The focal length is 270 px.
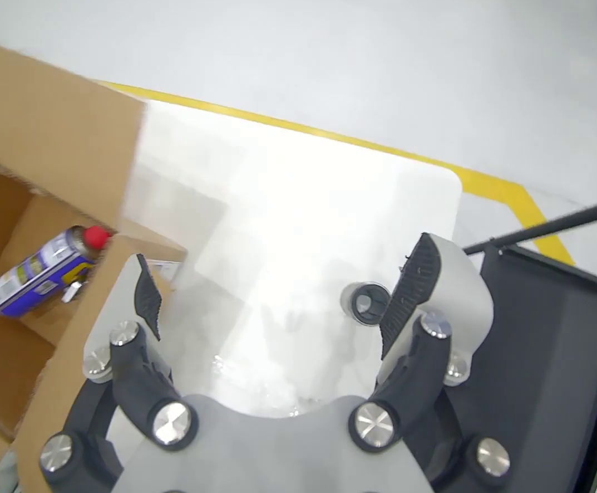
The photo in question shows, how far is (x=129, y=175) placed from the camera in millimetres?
220

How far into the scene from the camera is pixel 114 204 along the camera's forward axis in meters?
0.229

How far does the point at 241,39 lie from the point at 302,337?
1426 mm

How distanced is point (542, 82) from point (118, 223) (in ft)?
5.614

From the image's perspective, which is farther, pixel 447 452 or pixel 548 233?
pixel 548 233

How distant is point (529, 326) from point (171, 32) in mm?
1819

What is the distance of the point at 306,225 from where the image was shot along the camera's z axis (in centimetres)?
40.0

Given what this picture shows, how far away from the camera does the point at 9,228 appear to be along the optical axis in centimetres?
38.8

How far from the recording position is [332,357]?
0.371 metres

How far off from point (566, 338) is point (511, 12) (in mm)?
1567

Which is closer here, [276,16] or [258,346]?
[258,346]

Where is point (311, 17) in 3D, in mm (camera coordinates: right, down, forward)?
(61, -1114, 1236)

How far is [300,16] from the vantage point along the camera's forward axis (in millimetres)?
1236

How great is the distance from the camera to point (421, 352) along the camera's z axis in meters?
0.072

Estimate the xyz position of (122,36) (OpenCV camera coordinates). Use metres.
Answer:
(-0.907, -1.084, 1.240)

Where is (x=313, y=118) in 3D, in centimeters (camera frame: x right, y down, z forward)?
(5.8, -54.5, 112.5)

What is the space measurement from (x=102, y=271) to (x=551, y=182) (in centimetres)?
150.1

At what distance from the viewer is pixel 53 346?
1.238 feet

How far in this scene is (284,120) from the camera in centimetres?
111.9

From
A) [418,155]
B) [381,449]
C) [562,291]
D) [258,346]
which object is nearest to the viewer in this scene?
[381,449]

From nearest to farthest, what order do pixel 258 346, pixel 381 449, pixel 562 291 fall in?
pixel 381 449 < pixel 258 346 < pixel 562 291

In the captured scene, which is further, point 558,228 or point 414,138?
point 414,138

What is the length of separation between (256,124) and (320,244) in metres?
0.224
